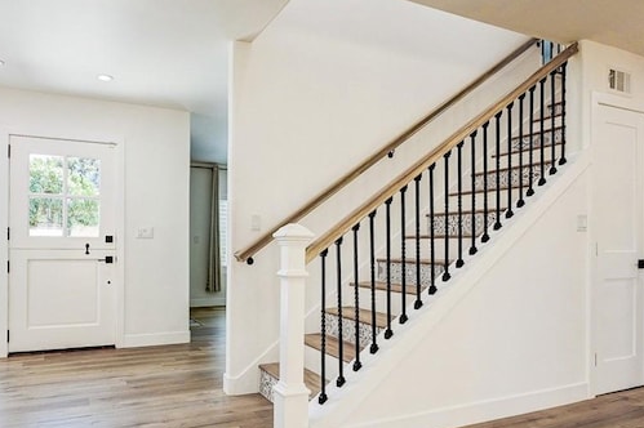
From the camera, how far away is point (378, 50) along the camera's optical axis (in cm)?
381

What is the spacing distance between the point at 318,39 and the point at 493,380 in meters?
2.63

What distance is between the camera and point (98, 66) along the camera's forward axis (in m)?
3.53

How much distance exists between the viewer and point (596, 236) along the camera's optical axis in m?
3.32

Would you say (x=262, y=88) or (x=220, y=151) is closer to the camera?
(x=262, y=88)

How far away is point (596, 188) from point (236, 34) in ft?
8.70

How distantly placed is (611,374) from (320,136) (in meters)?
2.67

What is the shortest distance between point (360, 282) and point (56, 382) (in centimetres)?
237

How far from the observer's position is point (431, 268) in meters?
2.97

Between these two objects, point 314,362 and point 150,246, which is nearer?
point 314,362

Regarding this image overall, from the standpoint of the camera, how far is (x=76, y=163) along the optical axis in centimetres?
434

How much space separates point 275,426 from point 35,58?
3.13m

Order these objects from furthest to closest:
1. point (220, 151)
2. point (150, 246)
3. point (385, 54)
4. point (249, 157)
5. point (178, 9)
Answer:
point (220, 151) → point (150, 246) → point (385, 54) → point (249, 157) → point (178, 9)

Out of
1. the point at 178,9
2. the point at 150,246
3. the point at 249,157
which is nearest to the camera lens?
the point at 178,9

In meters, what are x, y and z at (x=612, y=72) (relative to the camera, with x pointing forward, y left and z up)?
(3.46, -2.02, 0.98)

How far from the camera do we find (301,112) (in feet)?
11.3

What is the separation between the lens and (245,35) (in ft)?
10.2

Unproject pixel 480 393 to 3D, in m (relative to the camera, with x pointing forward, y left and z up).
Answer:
(2.71, -0.91, -1.04)

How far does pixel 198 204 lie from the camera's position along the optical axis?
25.3 ft

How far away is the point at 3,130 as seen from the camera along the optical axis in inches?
157

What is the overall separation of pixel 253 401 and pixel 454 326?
4.45ft

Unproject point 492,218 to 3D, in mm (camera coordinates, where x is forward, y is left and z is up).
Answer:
(3392, -1200, -36)

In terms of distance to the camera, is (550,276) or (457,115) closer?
(550,276)
